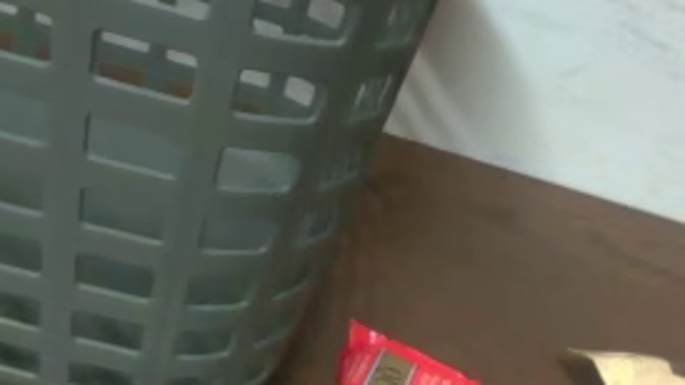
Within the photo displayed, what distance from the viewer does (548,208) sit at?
1.921 feet

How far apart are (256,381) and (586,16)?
1.297 feet

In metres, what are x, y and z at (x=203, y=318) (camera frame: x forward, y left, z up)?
(0.248, 0.042, -0.039)

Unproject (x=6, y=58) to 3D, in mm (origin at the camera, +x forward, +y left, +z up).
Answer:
(198, 79, 31)

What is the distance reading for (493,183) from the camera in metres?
0.601

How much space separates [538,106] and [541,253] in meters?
0.134

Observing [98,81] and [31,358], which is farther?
[31,358]

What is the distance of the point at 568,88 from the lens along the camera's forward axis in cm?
60.0

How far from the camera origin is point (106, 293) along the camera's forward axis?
241mm

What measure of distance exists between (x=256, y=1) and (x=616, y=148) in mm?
490

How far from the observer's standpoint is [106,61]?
0.202 m

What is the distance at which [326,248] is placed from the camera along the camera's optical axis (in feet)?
0.878

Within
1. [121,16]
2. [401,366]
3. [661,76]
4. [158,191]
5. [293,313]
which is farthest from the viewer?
[661,76]

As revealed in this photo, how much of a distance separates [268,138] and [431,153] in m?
0.418

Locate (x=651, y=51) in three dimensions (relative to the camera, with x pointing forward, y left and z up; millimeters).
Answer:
(581, -222, 100)

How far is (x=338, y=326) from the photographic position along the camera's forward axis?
406 mm

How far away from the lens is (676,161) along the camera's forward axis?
0.613 metres

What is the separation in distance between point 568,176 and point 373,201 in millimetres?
186

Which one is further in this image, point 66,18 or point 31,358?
point 31,358

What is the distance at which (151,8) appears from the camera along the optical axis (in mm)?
185

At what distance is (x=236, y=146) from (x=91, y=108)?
0.036 meters

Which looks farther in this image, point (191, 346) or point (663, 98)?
point (663, 98)

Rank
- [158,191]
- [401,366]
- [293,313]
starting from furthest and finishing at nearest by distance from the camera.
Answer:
1. [401,366]
2. [293,313]
3. [158,191]
